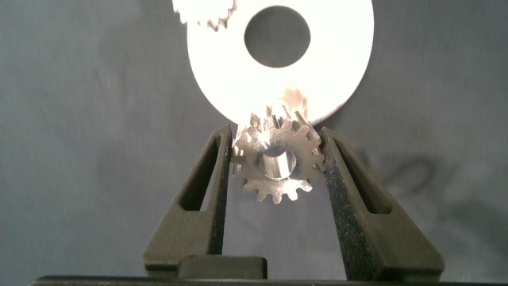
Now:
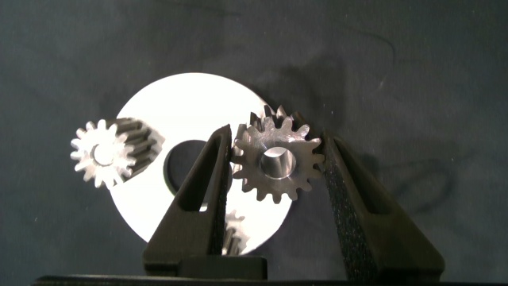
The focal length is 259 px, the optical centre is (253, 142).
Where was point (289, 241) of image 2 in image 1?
[351, 118]
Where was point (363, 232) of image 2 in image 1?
on the gripper
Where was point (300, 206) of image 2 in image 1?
[366, 82]
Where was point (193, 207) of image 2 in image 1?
on the gripper
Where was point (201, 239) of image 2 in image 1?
on the gripper
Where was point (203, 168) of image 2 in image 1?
on the gripper
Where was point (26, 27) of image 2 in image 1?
out of view
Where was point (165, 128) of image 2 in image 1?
out of view
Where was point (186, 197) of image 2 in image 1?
on the gripper
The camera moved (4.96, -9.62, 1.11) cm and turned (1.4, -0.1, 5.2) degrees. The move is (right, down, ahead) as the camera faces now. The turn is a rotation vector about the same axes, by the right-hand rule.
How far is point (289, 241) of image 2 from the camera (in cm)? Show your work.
In image 1: (351, 118)
Lens distortion: small
Without the rotation = (351, 118) rotated by (-1.4, 0.1, -5.2) degrees = (349, 116)
Shift in y = 116 - 241 = -125 px
Pixels from centre = 116 - 142 = -26 px
Depth = (focal length * move down - pixels from centre * move ahead) / shift = (259 * (-9.62) - (-26) * 1.11) / (-125) = (-2491.58 - (-28.86)) / (-125) = -2462.72 / (-125) = 19.7 cm
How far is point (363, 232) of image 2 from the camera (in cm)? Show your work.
In image 1: it moves with the camera, so can't triangulate
Depth by eye: about 7.3 cm
